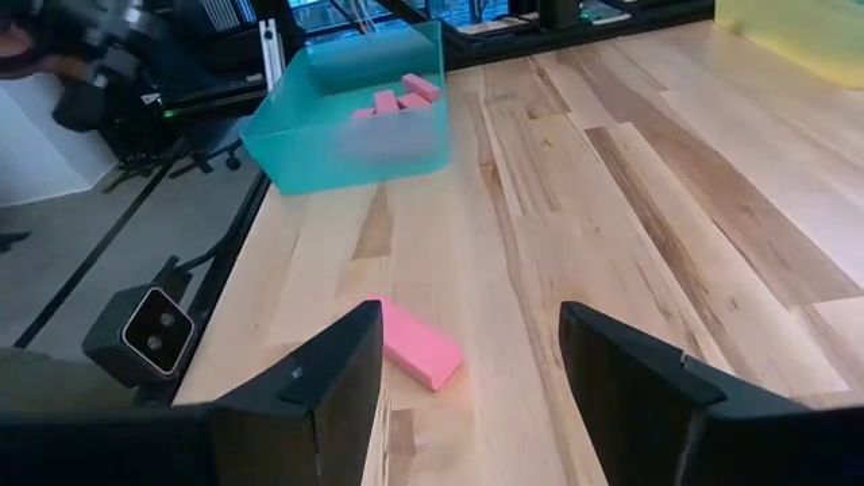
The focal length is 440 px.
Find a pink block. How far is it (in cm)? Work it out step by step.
Position in the image: (421, 350)
Endpoints: (393, 361), (420, 322)
Apparent span = √((420 − 393)² + (361 − 322)²) = 47 px
Real span ≈ 2.7 cm
Distance = focal length × real span / apparent span = 440 × 2.7 / 47 = 25.3 cm
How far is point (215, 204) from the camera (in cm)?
223.0
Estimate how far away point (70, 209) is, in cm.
254.0
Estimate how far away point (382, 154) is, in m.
0.393
